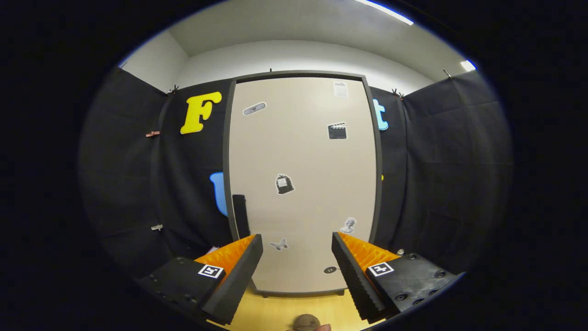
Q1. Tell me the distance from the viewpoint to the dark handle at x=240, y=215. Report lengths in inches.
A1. 12.4 inches, roughly.

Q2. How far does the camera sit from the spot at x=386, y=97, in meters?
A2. Depth: 0.839 meters.

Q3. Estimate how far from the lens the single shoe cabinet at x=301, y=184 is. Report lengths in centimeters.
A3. The single shoe cabinet at x=301, y=184 sits about 32.0 centimeters away.

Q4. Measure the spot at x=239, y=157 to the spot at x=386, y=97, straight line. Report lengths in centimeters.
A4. Just about 110.7 centimeters.

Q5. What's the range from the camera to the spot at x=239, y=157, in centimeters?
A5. The spot at x=239, y=157 sits about 31.3 centimeters away.

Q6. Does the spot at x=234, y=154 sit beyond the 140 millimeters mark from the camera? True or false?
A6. True

